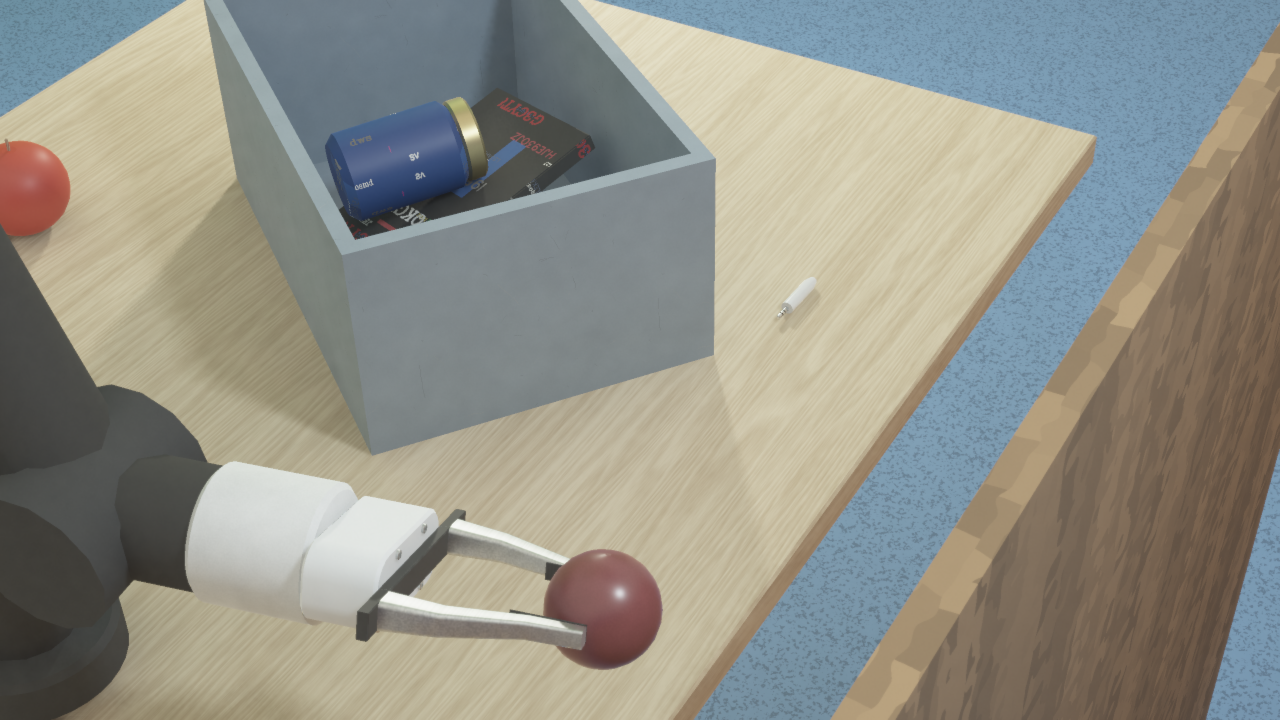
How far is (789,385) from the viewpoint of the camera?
130.6 cm

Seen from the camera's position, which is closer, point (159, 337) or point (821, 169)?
point (159, 337)

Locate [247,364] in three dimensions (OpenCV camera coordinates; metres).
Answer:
(-0.287, 0.003, 1.336)

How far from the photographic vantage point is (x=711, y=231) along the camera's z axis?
1.26 m

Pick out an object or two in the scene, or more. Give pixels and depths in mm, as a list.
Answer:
- jar (406, 157): 1301 mm
- ball (606, 607): 841 mm

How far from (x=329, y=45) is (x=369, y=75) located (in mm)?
46

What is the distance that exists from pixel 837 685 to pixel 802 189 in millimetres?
719

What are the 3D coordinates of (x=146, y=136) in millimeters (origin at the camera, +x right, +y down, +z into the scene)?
(-426, -193, 1580)

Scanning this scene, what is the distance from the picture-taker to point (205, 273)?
4.671 ft

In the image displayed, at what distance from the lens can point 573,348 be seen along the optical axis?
50.17 inches

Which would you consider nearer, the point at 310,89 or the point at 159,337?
the point at 159,337

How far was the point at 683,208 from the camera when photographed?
1241 mm

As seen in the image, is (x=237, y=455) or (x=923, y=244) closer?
(x=237, y=455)

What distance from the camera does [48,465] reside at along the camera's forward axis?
0.89 meters

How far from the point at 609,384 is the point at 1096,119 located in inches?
70.96

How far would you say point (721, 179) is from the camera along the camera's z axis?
4.961ft

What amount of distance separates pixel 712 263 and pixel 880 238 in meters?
0.21

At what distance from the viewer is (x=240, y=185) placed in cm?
151.8
